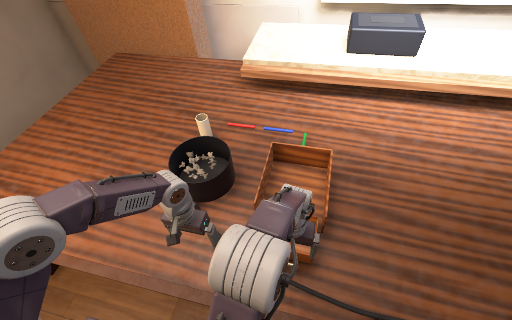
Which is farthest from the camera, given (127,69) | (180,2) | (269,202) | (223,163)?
(127,69)

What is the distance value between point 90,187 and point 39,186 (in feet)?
3.609

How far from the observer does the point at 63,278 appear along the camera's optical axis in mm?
1670

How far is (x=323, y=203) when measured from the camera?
106.9 cm

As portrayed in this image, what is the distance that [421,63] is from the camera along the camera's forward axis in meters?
1.364

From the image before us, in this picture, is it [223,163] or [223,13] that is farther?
[223,13]

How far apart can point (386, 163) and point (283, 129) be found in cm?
50.5

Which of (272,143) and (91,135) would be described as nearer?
(272,143)

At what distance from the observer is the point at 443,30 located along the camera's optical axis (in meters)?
1.576

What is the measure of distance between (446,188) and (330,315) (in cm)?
70.8

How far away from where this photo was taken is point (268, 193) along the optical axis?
1119 mm

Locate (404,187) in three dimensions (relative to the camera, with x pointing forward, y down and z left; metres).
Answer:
(1.096, 0.114, -0.616)

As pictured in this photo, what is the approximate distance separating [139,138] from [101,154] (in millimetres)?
198

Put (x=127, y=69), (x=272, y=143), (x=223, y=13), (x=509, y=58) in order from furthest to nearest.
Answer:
(x=223, y=13) > (x=127, y=69) > (x=509, y=58) > (x=272, y=143)

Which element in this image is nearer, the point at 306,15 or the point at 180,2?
the point at 180,2

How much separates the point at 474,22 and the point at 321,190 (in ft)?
5.460

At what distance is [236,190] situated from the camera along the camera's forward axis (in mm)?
1145

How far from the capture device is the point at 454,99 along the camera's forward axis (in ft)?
4.709

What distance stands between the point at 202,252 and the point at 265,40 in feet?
4.290

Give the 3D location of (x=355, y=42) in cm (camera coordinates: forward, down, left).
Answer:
(141.9, -63.1, -53.4)

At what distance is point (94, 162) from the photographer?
1.315m

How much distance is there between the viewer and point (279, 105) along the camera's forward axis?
4.945 feet

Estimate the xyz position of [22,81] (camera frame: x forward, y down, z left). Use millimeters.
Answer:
(2256, -670, 1994)
